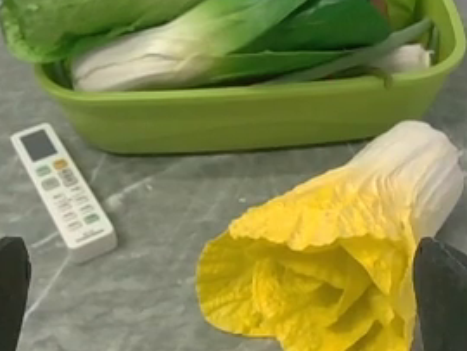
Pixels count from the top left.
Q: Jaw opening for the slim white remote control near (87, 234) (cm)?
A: 3.4
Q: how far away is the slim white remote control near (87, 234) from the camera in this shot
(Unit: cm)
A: 49.1
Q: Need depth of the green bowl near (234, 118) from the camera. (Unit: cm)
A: 52.8
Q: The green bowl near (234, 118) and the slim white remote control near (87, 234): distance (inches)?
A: 5.6
